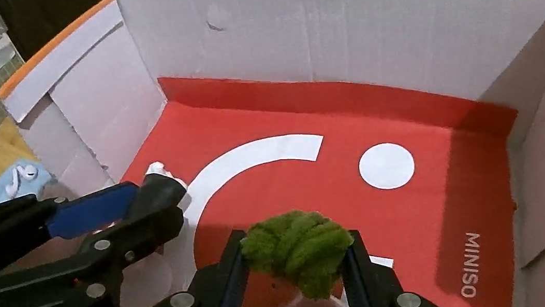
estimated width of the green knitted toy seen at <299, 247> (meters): 0.033
